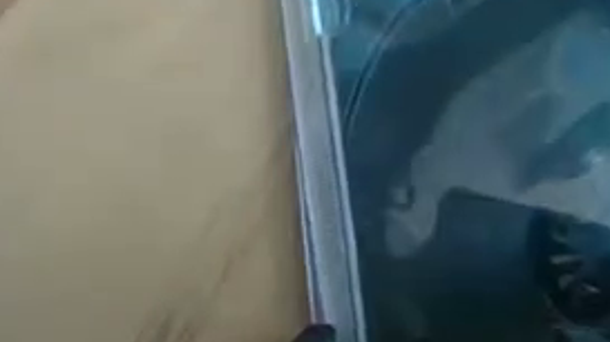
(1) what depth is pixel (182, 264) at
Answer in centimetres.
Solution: 11.0cm.
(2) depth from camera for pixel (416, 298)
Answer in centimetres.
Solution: Looks like 12.7cm.
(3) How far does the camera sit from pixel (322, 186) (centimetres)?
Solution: 12.2cm or so.
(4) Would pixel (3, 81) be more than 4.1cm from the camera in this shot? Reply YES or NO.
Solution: YES
